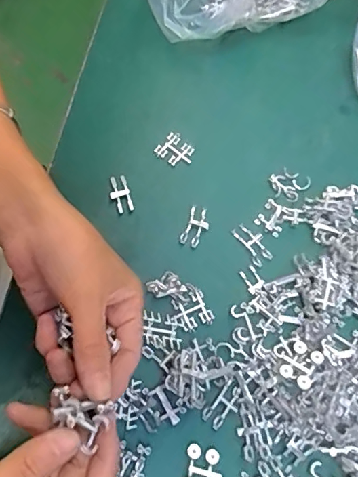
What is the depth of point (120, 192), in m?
0.377
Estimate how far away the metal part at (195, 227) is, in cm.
36.9
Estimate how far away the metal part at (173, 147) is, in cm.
39.5
